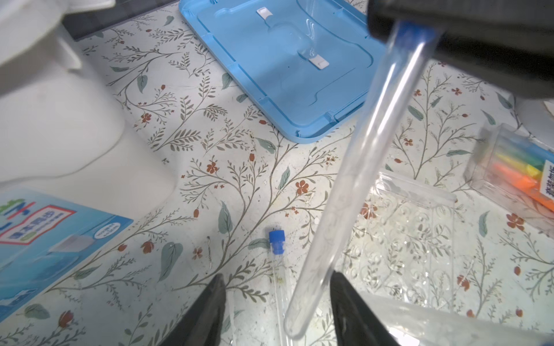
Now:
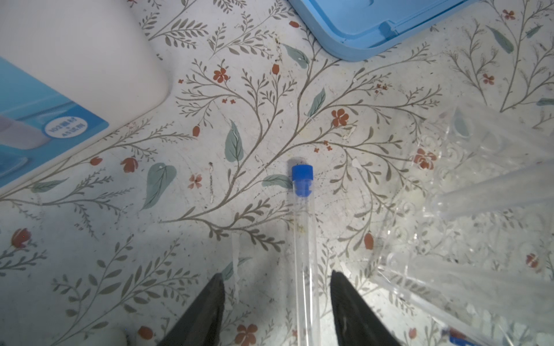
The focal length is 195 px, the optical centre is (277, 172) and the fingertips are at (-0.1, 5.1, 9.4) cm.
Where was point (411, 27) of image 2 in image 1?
[346, 114]
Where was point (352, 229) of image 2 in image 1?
[319, 274]
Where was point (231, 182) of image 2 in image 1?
[224, 250]
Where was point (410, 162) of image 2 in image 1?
[358, 214]
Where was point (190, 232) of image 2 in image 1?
[195, 295]
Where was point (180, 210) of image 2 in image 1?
[187, 278]
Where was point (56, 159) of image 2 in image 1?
[95, 252]
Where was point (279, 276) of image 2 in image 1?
[266, 322]
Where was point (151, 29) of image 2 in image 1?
[159, 140]
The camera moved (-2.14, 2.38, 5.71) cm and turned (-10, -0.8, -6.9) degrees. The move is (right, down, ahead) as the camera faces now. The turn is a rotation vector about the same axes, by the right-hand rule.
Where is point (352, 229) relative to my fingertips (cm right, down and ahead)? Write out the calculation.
In image 1: (319, 274)
Lens distortion: small
Corrected for the turn = (319, 274) rotated by (10, 0.8, 6.9) degrees = (309, 238)
Shift in x = 309 - 352 = -43 px
Pixels from centre = 309 - 277 = 32 px
Depth = (focal length * move right - pixels from centre * move ahead) / shift = (195 * (-2.14) - 32 * 5.71) / (-43) = (-417.3 - 182.72) / (-43) = -600.02 / (-43) = 14.0 cm
Right of the camera ~ 5.4 cm
Down from the camera ~ 3.8 cm
Offset = (right, down, depth) - fingertips = (5.4, 3.8, 14.0) - (-0.1, 5.1, 9.4) = (5.5, -1.3, 4.6) cm
Between the fingers? no
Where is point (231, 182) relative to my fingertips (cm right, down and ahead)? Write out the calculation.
In image 1: (224, 250)
Lens distortion: small, but non-square pixels can throw off triangulation
Estimated depth ~ 14.6 cm
Right of the camera = (x - centre x) * depth / focal length = (231 - 277) * 14.6 / 195 = -3.4 cm
Down from the camera = (y - centre y) * depth / focal length = (182 - 172) * 14.6 / 195 = 0.7 cm
Offset = (right, down, depth) - fingertips = (-3.4, 0.7, 14.6) - (-0.1, 5.1, 9.4) = (-3.3, -4.4, 5.2) cm
Between the fingers? no
